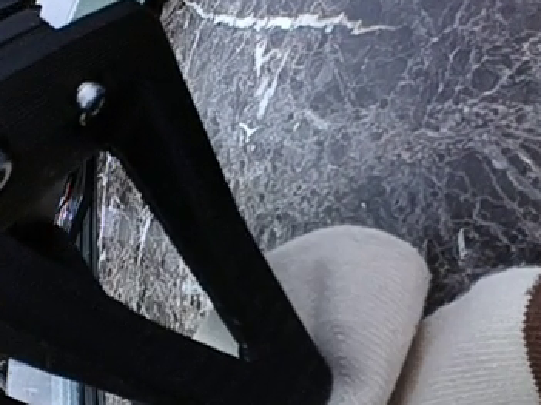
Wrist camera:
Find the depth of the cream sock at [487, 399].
It's about 7.3 cm away.
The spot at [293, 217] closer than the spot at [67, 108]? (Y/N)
N
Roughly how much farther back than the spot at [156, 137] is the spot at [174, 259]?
by 14.7 cm
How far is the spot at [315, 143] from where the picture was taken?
Depth: 15.9 cm.
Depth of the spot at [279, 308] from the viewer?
The camera is 8.5 cm from the spot at [279, 308].
